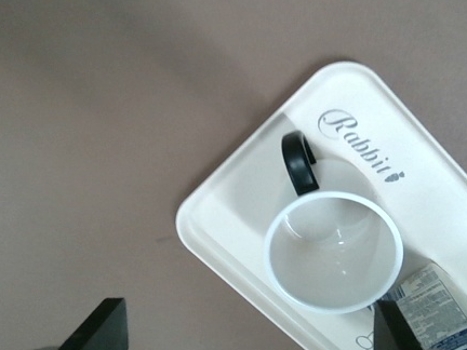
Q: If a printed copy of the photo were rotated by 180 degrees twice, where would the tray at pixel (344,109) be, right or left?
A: right
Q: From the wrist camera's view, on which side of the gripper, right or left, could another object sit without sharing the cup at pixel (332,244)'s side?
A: left
